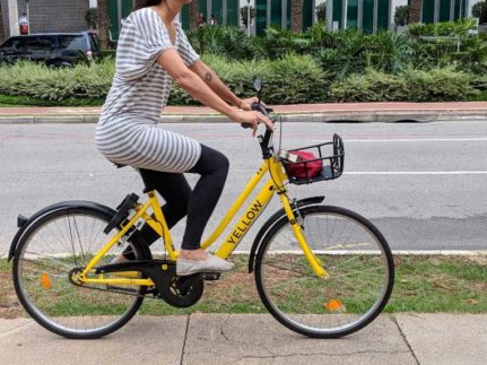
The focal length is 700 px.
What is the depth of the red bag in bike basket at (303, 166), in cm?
359.0
